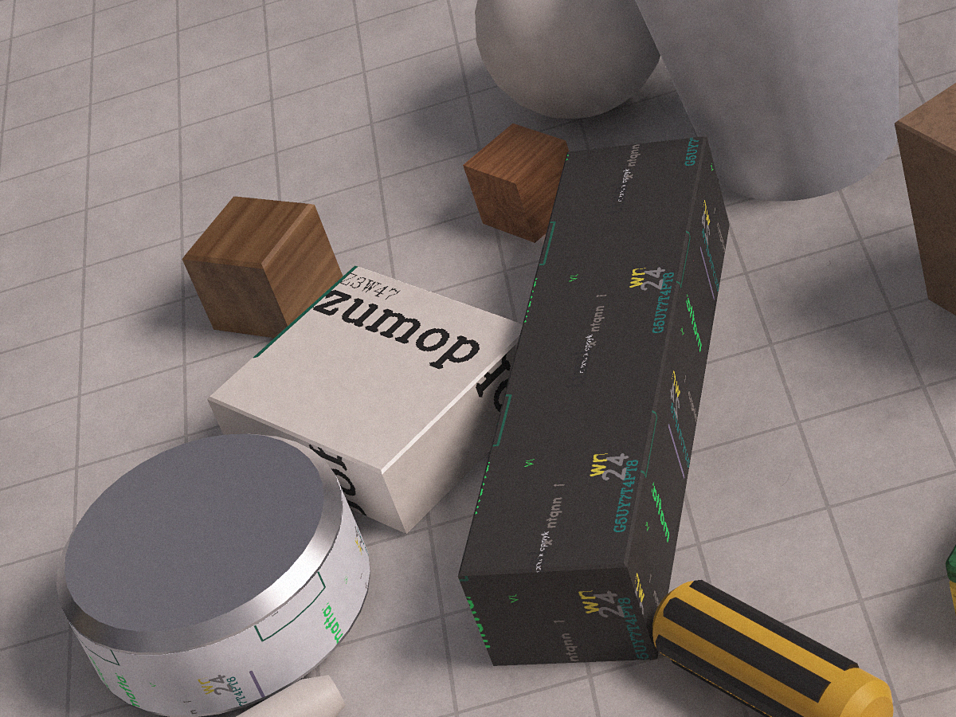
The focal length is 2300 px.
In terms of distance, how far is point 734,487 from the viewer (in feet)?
2.135

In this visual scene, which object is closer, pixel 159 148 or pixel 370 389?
pixel 370 389

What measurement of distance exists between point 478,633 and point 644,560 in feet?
0.190

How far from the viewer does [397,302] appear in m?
0.716

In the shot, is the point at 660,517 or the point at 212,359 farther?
the point at 212,359

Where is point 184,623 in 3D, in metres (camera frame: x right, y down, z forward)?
(-0.079, 0.071, 0.618)

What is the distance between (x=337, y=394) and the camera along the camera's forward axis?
689mm

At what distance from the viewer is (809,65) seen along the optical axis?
2.302ft

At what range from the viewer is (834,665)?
1.848 feet

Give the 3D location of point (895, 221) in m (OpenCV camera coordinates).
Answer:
(0.131, -0.043, 0.722)

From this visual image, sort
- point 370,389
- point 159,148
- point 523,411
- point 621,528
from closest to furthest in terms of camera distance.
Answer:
point 621,528 → point 523,411 → point 370,389 → point 159,148

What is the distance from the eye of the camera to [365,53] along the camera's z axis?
88.7 centimetres

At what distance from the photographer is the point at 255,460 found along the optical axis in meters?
0.662

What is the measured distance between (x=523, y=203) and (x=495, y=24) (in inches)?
2.65

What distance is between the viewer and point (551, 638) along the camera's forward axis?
611mm

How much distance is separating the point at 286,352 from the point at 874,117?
200 mm

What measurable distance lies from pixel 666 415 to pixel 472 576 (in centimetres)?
7.9

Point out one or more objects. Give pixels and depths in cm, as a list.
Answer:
- cube [517,181]: 75.0 cm
